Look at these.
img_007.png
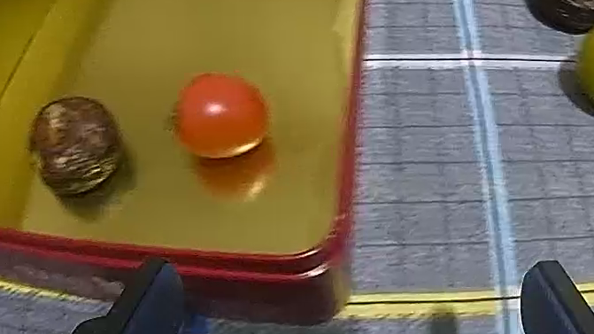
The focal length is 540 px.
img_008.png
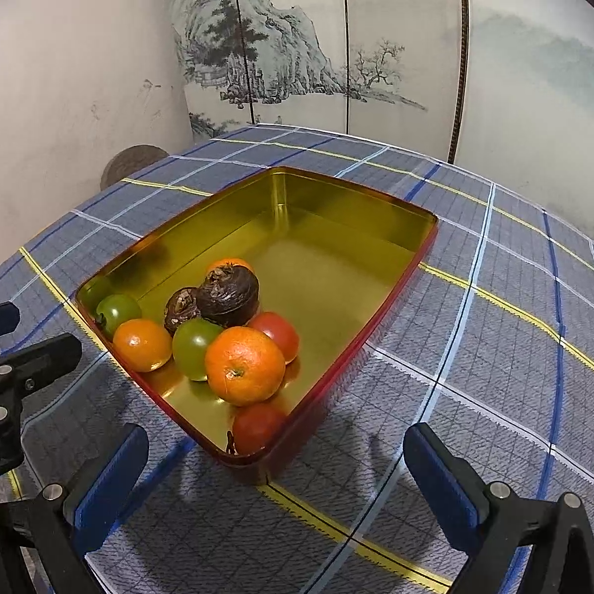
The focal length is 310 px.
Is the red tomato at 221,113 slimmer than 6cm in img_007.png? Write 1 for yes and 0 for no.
1
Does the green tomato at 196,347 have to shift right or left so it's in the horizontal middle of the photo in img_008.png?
Right
